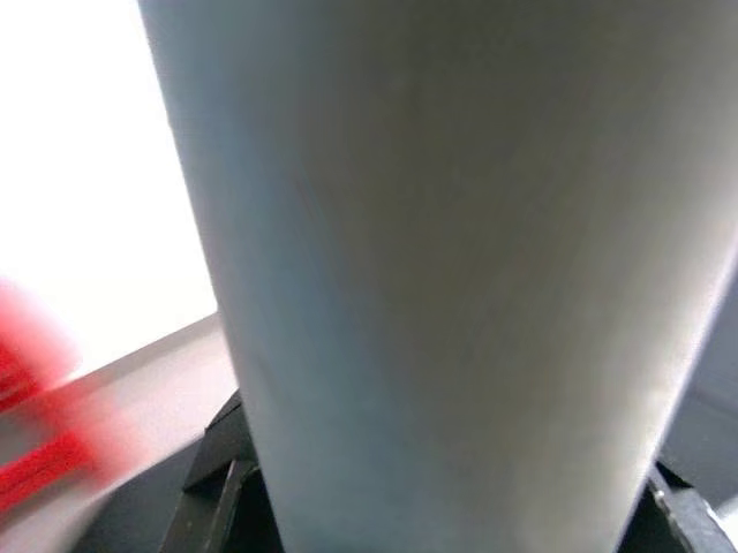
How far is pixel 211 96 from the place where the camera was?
0.130ft

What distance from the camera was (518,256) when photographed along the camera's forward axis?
41mm

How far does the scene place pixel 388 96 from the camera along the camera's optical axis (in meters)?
0.036

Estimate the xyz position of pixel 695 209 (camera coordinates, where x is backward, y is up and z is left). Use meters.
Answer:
(-0.042, 0.006, -0.029)

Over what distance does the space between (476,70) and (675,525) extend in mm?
62

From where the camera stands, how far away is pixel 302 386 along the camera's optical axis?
0.168 feet

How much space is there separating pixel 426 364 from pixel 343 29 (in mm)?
30

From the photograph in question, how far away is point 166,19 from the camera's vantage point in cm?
3.9

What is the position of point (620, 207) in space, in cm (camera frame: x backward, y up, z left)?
(-4.0, 0.5, -2.1)

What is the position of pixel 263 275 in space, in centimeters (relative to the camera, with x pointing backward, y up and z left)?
(-4.6, 0.0, 1.1)

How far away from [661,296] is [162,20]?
2.03 inches

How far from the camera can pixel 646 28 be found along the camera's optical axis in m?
0.035

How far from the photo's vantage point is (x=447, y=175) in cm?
3.8

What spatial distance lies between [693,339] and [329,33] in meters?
0.049

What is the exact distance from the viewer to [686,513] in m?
0.062

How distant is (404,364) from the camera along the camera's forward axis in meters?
0.045
